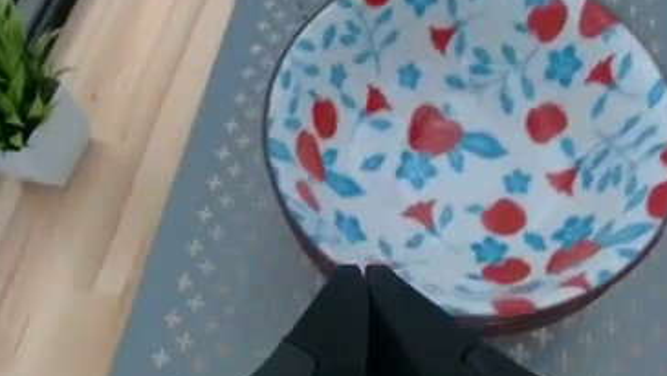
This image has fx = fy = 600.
The z-distance from the camera to the spot at pixel [413, 138] is 22 centimetres.
Depth comparison of the spot at pixel [380, 99] and the spot at pixel [131, 107]: the farther is the spot at pixel [131, 107].
The spot at pixel [429, 41] is at a depth of 22 centimetres.
